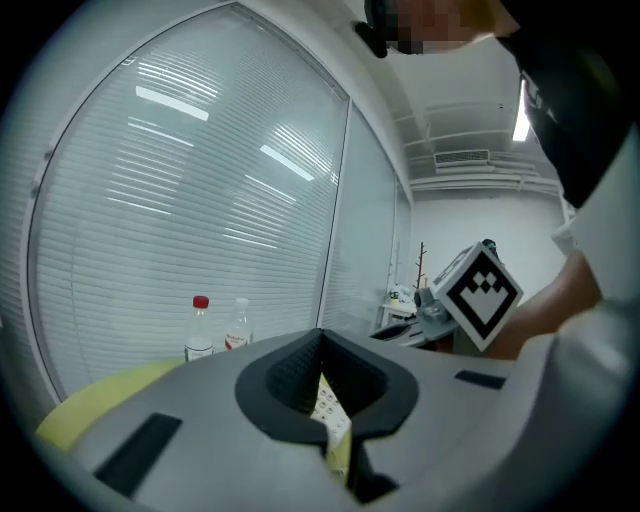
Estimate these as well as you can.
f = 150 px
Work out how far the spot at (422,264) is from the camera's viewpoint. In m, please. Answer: 2.312 m.
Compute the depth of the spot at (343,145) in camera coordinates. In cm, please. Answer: 80.9 cm.
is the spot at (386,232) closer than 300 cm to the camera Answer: Yes.
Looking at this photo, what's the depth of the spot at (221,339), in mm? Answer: 421 mm.
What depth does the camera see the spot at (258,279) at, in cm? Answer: 52.4 cm.
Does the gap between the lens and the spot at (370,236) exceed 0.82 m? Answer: Yes.
